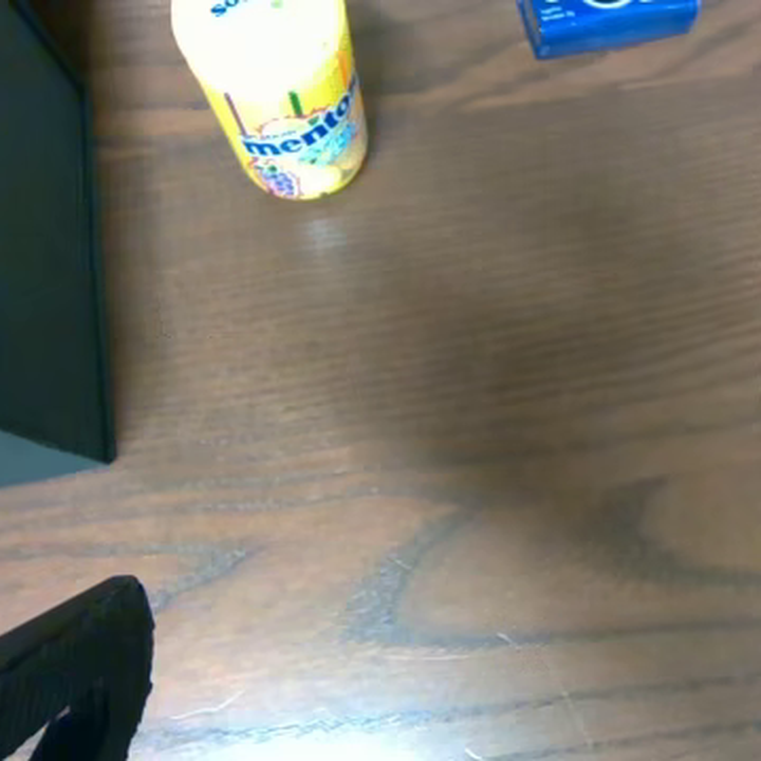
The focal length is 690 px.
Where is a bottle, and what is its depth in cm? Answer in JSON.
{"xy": [263, 45], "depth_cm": 21.6}
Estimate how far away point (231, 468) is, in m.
0.266
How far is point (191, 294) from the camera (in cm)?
28.6
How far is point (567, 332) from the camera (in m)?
0.285
